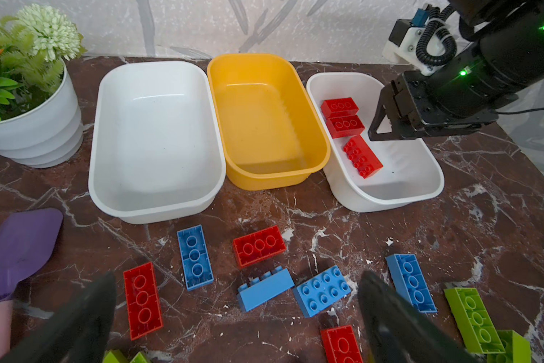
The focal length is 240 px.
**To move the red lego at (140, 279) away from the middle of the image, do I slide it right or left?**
left

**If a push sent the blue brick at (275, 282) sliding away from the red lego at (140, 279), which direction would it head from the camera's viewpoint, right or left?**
right

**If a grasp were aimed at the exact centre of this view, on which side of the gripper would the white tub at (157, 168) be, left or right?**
left

